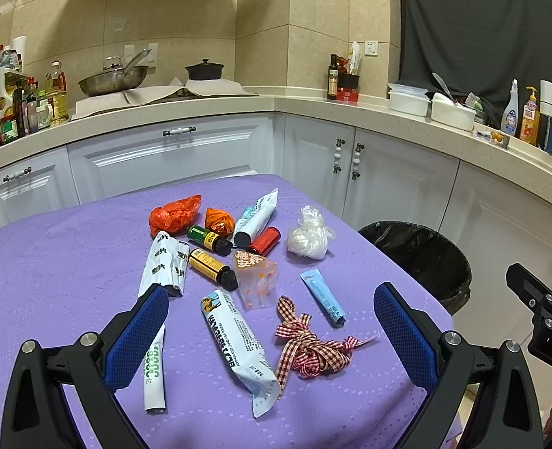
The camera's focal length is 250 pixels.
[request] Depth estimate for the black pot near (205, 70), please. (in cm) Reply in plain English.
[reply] Close to 93.6cm.
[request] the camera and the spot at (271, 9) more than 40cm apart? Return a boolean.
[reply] True
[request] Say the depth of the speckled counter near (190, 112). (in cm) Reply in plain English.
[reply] Roughly 75.0cm from the viewpoint.
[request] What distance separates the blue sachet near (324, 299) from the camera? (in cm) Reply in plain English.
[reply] Looks like 25.2cm.
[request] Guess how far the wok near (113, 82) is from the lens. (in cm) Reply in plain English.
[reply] The depth is 67.2cm.
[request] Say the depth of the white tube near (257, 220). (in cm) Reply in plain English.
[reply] Roughly 35.0cm.
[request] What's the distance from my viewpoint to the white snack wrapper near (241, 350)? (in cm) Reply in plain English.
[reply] Looks like 18.7cm.
